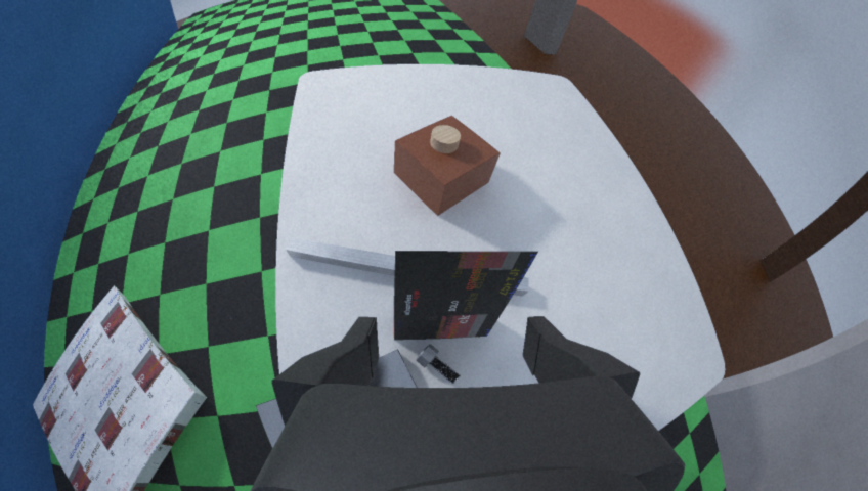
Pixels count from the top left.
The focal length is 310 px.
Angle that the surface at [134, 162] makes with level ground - 0 deg
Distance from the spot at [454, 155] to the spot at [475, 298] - 11.7 centimeters
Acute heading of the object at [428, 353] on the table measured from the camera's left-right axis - 40 deg
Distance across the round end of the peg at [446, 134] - 2.2 centimeters
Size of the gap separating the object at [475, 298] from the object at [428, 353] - 0.6 centimeters
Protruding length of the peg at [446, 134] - 1.0 centimeters
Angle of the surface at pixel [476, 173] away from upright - 1 deg
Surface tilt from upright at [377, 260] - 89 deg
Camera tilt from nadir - 30 deg
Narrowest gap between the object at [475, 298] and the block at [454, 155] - 7.9 centimeters
